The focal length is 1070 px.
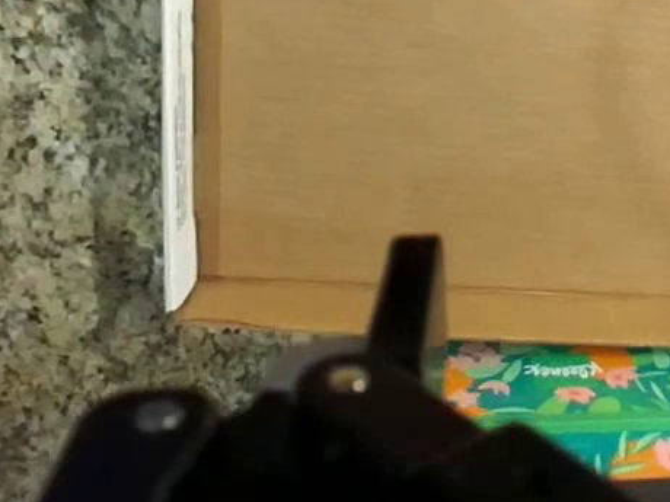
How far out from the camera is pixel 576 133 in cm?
54.0

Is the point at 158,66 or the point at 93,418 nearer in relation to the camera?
the point at 93,418

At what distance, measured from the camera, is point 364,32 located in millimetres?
524

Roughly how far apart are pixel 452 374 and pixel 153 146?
0.191m

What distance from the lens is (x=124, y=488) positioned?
104 millimetres

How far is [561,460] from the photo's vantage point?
95 millimetres

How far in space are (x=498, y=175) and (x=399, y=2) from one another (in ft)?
0.344

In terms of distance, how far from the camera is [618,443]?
52.6 centimetres

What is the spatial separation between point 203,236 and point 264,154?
0.181 feet

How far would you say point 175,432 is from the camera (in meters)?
0.111

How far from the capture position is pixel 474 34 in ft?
1.707

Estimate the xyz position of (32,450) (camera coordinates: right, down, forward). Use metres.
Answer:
(-0.161, 0.108, 0.641)

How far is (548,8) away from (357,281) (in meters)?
0.179

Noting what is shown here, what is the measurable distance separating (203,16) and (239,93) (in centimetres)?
4.1

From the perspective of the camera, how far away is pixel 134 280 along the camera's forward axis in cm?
59.4

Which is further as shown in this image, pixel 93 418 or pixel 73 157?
pixel 73 157

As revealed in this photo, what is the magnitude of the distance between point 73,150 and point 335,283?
147 mm

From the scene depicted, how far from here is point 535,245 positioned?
1.870 ft

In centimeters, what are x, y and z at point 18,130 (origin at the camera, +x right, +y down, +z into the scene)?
(-15.1, -6.0, 55.9)

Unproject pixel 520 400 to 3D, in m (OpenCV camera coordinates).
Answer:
(0.094, 0.077, 0.542)
